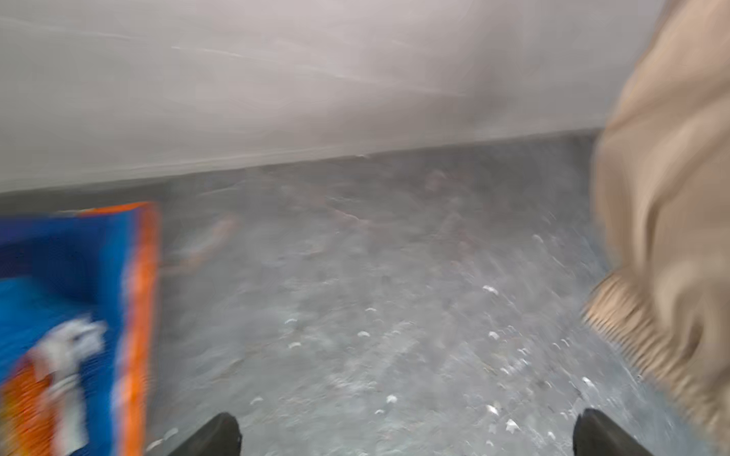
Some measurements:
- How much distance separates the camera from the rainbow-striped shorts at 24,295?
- Estimated at 26.2cm.
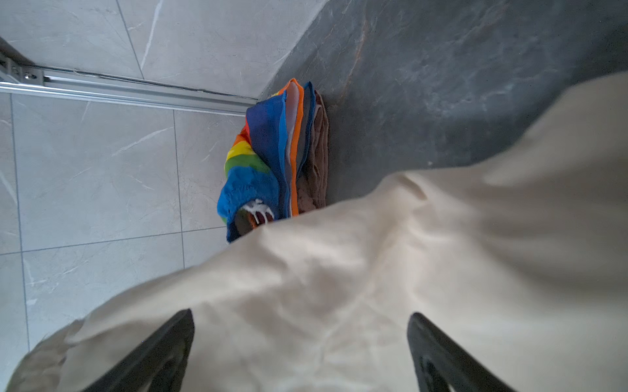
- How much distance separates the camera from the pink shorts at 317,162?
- Estimated at 27.7cm.
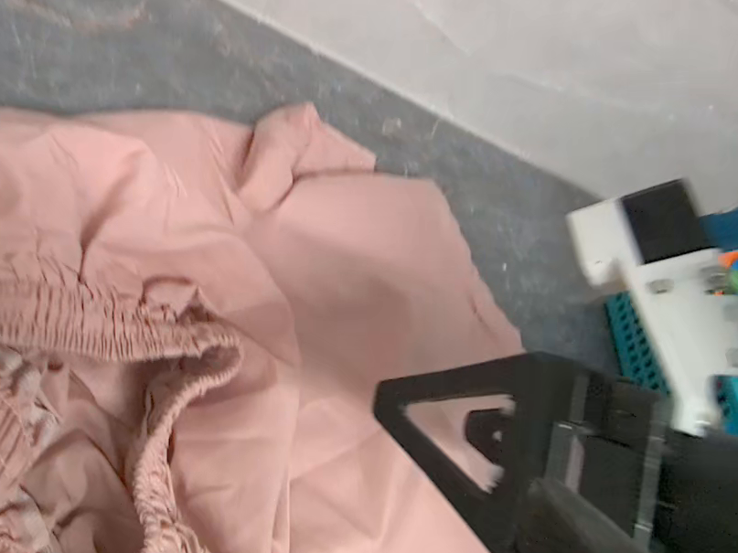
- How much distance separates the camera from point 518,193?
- Estimated at 71.1cm.
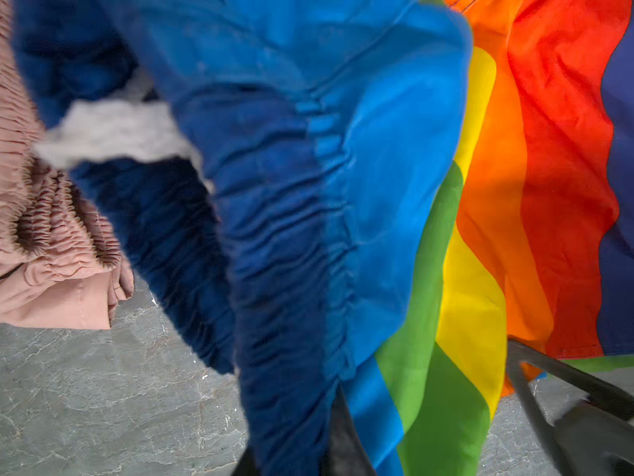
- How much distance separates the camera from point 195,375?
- Estimated at 21.3cm.
